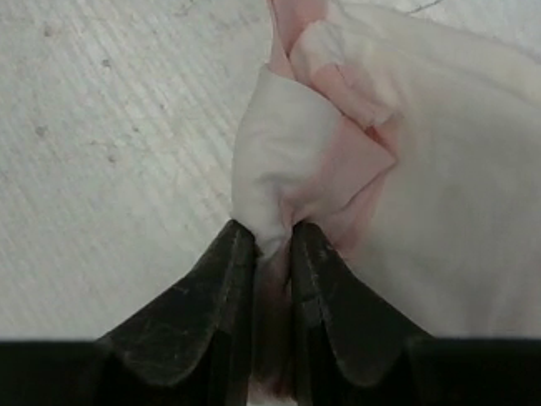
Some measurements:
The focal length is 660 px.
Checking the point at [481, 65] against the point at [60, 303], the farther from the camera turns out to be the point at [60, 303].
The distance of the point at [468, 252] from the underwear at [478, 178] is about 1.6 centimeters.
Comparing the underwear at [478, 178] with the point at [317, 343], the object at greater depth is the underwear at [478, 178].
As the crow flies, the point at [468, 297] to the point at [60, 303] is 10.2 centimeters.
The camera sees the point at [468, 252] at a depth of 14.6 centimeters.
The distance between the camera and the point at [468, 297] comes out to 14.8 centimeters.
